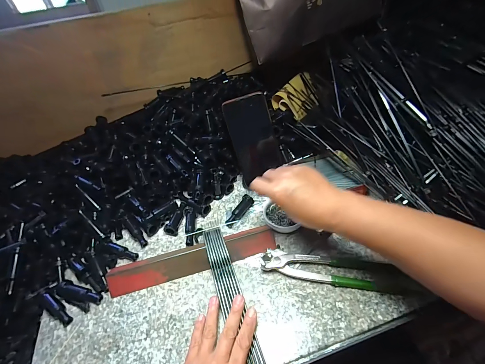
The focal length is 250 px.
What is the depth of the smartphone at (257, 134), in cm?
46.0
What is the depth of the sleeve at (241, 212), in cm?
45.8
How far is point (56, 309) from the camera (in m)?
0.36
